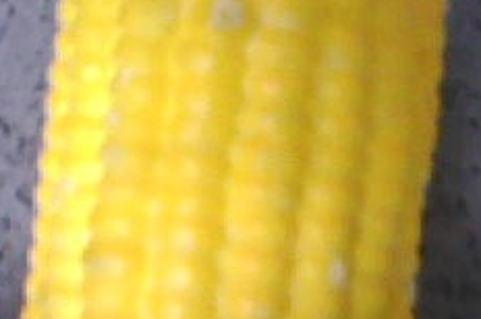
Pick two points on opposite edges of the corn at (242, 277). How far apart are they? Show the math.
Actual size ≈ 4.7 cm
Endpoints: (31, 254), (412, 296)
Size in pixels = sqrt((412 - 31)^2 + (296 - 254)^2) = 383 px
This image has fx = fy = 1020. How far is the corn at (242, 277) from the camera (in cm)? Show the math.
Distance from the camera = focal length * actual size / size in pixels = 1020 * 4.7 / 383 = 12.5 cm
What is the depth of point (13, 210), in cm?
16.3
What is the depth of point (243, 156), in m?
0.12
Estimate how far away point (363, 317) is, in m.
0.12
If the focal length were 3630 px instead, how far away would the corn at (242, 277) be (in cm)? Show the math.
Distance from the camera = focal length * actual size / size in pixels = 3630 * 4.7 / 383 = 44.5 cm
